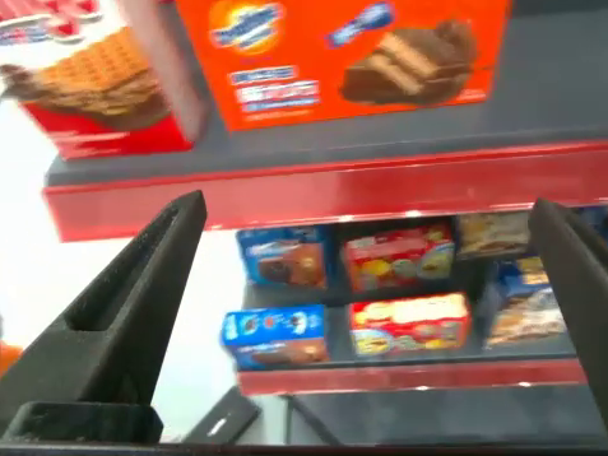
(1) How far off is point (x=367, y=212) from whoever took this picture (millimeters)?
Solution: 269 millimetres
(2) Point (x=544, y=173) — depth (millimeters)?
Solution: 244 millimetres
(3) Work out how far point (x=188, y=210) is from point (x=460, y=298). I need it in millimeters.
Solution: 468 millimetres
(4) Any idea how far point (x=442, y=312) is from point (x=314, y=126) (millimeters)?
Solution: 332 millimetres
